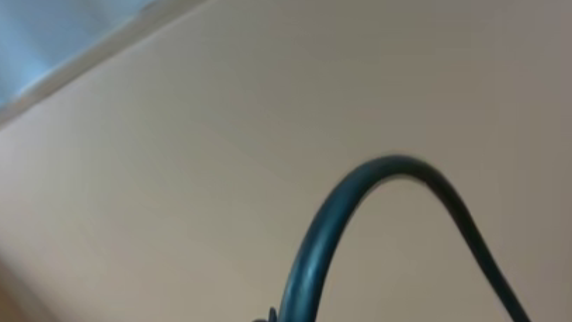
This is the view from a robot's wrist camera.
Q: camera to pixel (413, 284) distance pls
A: around 68.8cm
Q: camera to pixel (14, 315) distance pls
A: around 111.8cm
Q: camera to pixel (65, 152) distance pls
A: around 82.0cm
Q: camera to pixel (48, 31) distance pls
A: around 110.6cm
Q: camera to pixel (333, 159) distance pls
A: around 63.2cm
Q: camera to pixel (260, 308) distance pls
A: around 84.2cm
